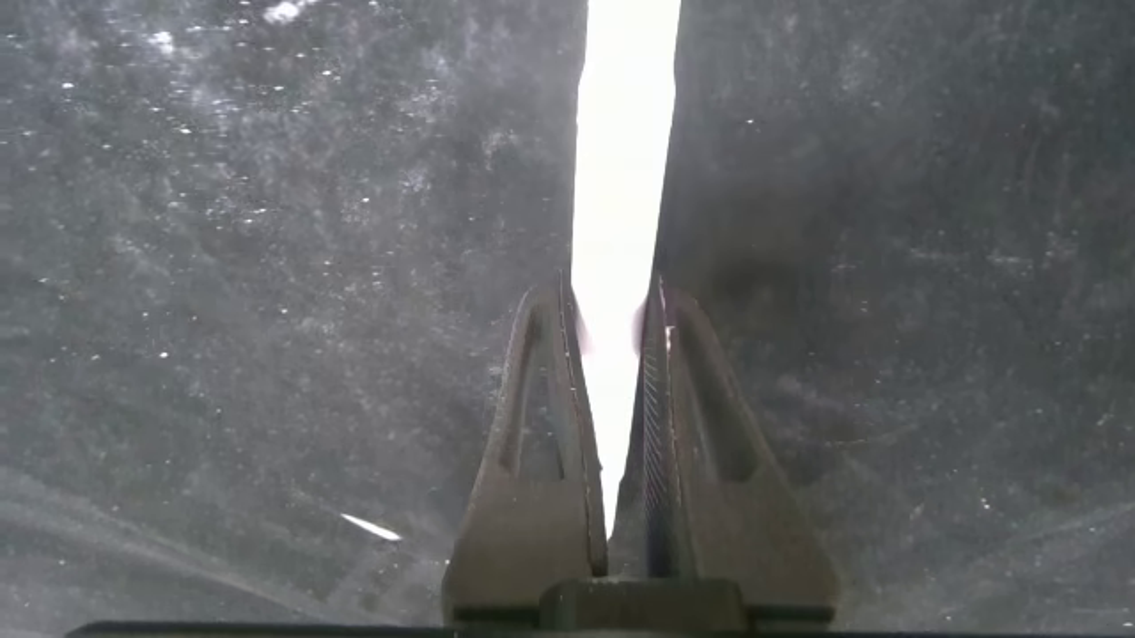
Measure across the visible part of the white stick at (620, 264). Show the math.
Actual span ≈ 1.6 cm
Opposite edges: (573, 261), (651, 267)
Apparent span = √((651 - 573)² + (267 - 261)²) = 78 px
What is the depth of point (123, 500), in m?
0.181
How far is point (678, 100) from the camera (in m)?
0.102
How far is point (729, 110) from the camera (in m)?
0.103
